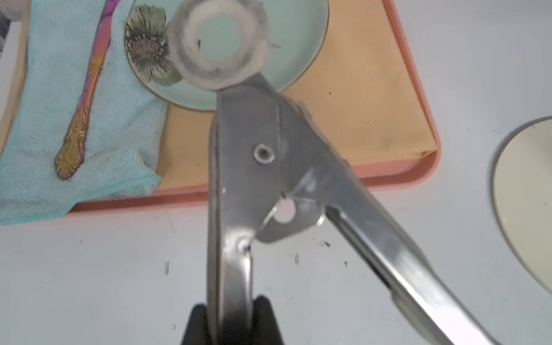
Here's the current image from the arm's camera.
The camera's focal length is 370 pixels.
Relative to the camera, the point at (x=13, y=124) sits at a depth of 12.7 inches.
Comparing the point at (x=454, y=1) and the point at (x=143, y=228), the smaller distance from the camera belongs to the point at (x=143, y=228).
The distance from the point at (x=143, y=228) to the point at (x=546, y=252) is 11.2 inches.
